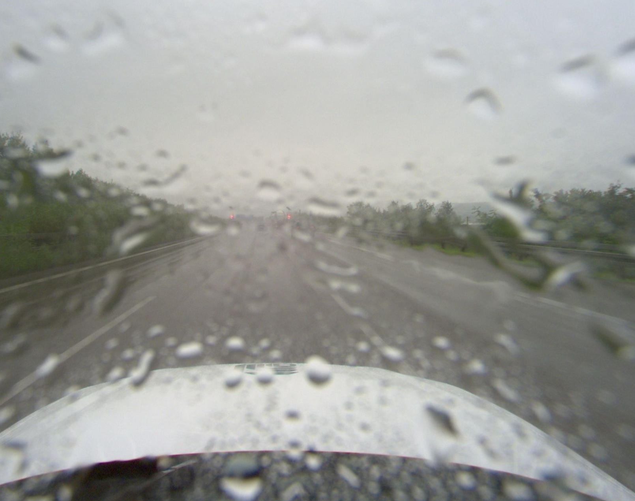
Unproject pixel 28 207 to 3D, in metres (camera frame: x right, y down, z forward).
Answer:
(-9.53, -1.37, 11.15)

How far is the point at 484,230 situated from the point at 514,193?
941 cm

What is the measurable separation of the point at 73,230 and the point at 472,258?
1547 centimetres

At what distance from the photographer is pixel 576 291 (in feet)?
30.3

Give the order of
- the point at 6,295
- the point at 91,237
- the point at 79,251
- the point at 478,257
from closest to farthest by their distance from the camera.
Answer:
1. the point at 6,295
2. the point at 79,251
3. the point at 91,237
4. the point at 478,257

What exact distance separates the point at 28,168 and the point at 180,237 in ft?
90.8

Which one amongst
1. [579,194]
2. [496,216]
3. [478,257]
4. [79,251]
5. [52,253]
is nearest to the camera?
[52,253]

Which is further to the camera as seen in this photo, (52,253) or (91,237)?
(91,237)

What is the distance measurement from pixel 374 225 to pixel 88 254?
35904 mm

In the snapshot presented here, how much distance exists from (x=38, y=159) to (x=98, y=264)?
4080 centimetres

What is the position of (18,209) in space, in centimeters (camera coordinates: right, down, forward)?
(-1159, -157, 1306)

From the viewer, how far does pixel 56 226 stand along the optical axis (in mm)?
11913

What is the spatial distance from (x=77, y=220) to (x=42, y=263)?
10.0 feet

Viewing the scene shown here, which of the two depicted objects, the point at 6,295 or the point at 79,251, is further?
the point at 79,251

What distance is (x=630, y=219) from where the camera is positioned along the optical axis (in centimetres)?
2191

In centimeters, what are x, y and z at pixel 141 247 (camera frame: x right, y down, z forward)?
(-980, -21, 1981)

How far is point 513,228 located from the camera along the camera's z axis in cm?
2161

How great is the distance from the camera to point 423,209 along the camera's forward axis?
1392 inches

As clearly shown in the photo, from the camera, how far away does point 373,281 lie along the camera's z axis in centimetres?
986

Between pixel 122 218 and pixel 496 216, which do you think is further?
pixel 496 216

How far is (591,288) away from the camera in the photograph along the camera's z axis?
373 inches

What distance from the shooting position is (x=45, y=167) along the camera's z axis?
4335 centimetres

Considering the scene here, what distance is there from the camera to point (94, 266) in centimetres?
1211
